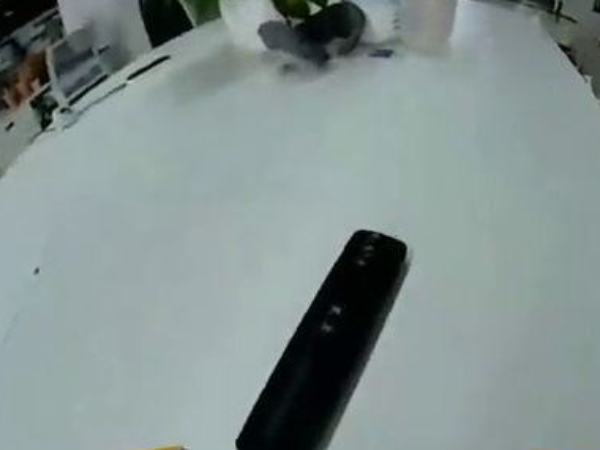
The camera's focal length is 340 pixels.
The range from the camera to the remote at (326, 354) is 16.1 cm.
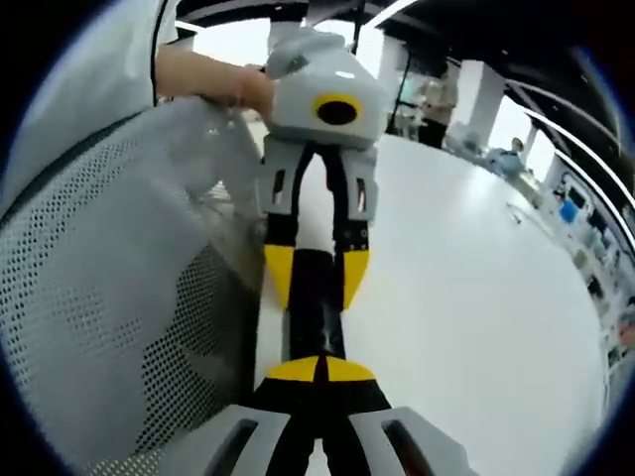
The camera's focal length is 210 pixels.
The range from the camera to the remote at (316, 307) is 14.8 cm.
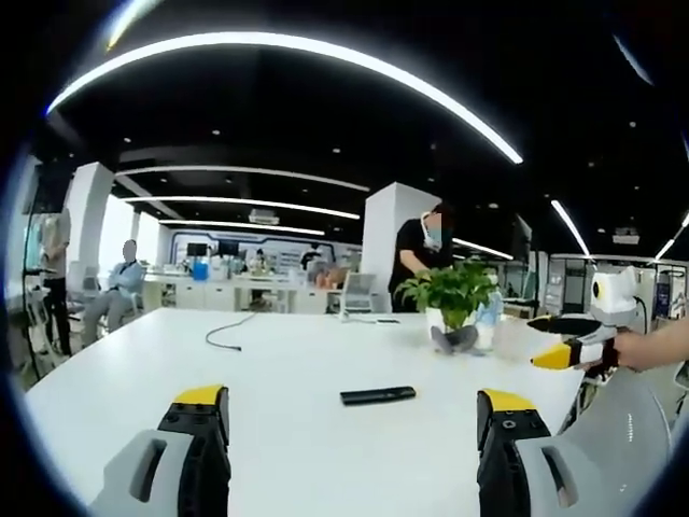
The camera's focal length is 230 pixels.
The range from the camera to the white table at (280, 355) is 57.7 cm.
